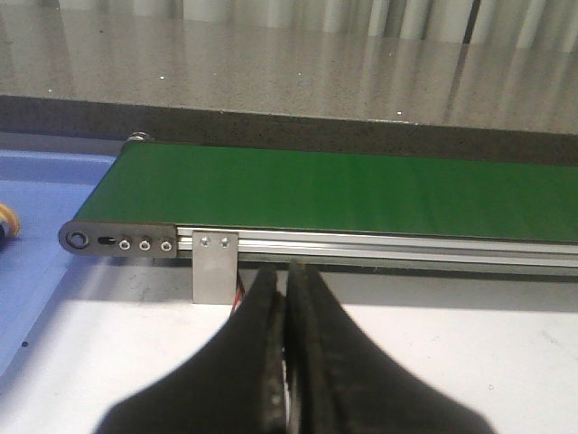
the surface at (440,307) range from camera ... 37.4cm.
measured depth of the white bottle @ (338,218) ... No white bottle in this image.
